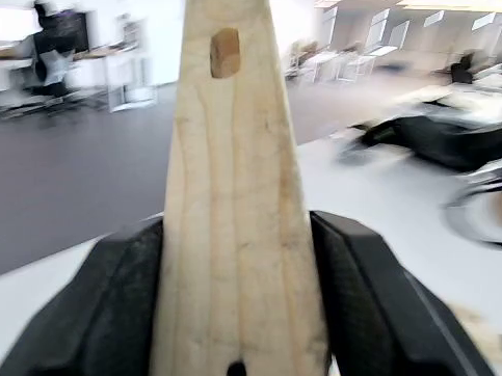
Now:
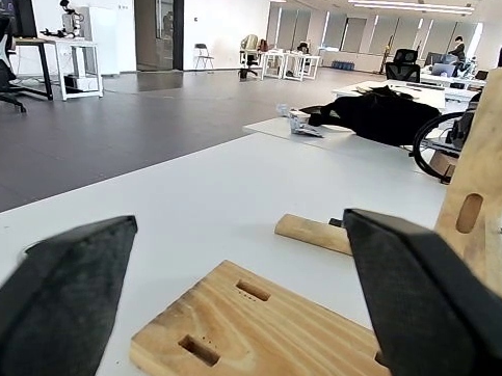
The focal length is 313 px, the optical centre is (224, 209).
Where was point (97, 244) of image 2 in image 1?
on the gripper
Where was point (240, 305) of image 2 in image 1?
out of view
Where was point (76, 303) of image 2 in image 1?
on the gripper
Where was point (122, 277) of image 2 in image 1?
on the gripper
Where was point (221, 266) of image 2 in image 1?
hidden
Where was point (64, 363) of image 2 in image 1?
on the gripper
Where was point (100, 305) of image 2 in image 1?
on the gripper
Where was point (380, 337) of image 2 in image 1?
on the gripper
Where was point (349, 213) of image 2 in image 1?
on the gripper
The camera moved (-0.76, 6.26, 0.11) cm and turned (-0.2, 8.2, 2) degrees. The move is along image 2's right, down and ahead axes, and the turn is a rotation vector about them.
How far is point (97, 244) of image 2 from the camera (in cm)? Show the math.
In image 1: it moves with the camera, so can't triangulate
Estimated depth ≈ 7.6 cm
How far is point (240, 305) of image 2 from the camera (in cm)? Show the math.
In image 1: out of view, so can't triangulate
Estimated depth ≈ 25.5 cm
